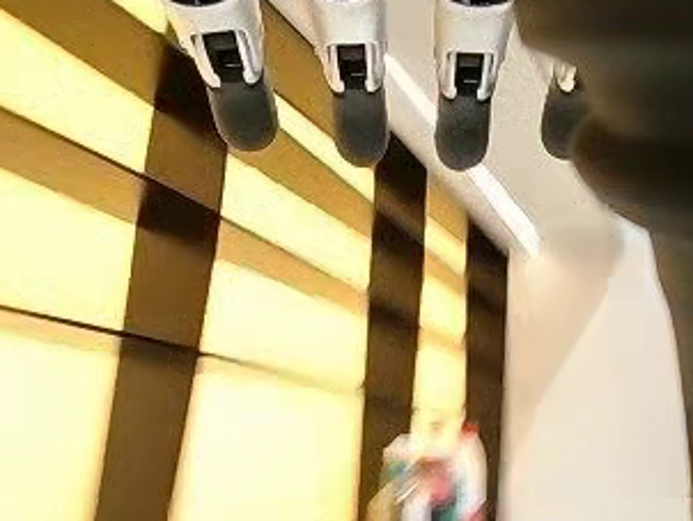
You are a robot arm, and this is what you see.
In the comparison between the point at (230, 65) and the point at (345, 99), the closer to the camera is the point at (230, 65).
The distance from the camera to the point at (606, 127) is 70 millimeters.
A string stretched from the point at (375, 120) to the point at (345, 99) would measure 11 millimeters.
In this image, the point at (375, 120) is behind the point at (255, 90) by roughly 26 millimeters.
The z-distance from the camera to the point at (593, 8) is 61 millimeters.
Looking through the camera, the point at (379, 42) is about 172 millimeters away.
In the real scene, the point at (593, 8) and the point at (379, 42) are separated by 116 millimeters, point to point.
